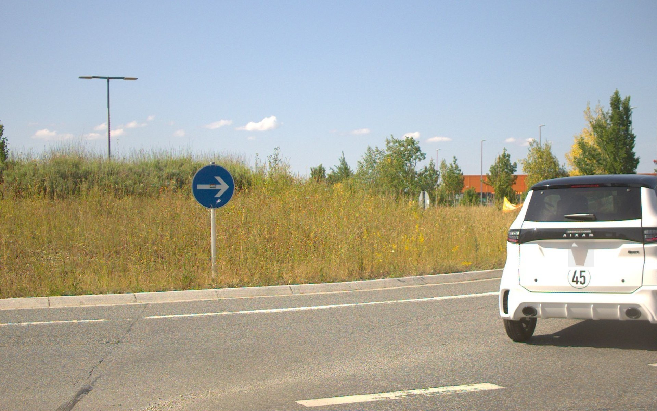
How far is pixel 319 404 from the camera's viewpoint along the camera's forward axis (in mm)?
7847

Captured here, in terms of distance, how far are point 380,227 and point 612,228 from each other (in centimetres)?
1072

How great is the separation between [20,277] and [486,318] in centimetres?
675

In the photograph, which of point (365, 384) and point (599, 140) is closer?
point (365, 384)

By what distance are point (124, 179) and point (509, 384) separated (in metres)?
14.1

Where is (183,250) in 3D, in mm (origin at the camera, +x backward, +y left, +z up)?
(-17078, 2083, -711)

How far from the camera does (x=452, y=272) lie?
16757mm

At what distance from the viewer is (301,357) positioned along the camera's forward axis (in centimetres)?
981

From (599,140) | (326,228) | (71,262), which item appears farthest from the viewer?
(599,140)

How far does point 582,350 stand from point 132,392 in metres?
3.96

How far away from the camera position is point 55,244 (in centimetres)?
1724

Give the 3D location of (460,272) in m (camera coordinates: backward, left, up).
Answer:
(-16.79, -1.92, -1.01)

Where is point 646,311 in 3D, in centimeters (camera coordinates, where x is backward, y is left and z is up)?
(-929, -254, -87)

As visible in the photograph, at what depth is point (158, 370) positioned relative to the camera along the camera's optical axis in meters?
9.02

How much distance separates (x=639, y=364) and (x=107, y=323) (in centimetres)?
552

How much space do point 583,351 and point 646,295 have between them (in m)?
0.91

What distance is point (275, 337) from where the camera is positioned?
10.8 meters

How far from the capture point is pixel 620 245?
9.40 m

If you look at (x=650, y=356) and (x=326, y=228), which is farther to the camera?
(x=326, y=228)

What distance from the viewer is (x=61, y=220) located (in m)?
18.3

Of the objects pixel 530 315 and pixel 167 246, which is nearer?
pixel 530 315

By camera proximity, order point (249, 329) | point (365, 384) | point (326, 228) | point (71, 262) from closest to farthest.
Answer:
point (365, 384) < point (249, 329) < point (71, 262) < point (326, 228)

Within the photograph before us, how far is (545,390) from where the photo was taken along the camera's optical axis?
8.12 metres
